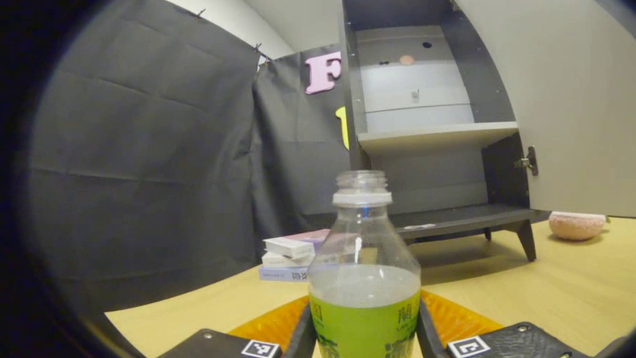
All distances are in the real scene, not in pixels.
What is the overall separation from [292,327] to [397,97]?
0.47 meters

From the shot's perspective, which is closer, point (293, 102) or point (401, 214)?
point (401, 214)

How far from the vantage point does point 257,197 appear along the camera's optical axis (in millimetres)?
761

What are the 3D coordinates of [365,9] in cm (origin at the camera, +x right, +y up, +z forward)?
(8.3, 43.7, 36.8)

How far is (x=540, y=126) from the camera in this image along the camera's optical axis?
0.506 ft

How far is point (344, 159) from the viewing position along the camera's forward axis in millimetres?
682

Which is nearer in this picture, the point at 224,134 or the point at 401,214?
the point at 401,214

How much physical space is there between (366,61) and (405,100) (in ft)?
0.48

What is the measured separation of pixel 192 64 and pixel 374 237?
77.8 centimetres

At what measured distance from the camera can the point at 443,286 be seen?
228mm

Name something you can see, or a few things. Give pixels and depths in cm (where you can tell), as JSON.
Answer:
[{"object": "cabinet", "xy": [427, 123]}, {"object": "bottle", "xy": [364, 300], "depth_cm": 8.1}]

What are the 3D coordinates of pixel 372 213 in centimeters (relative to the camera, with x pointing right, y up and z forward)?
(2.5, -1.8, 10.1)

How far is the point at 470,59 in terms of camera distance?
30.4cm

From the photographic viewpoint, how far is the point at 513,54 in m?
0.16

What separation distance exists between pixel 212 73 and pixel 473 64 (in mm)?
758

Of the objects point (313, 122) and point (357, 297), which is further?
point (313, 122)

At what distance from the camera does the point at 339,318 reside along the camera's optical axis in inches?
3.30

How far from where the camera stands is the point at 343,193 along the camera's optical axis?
109 millimetres
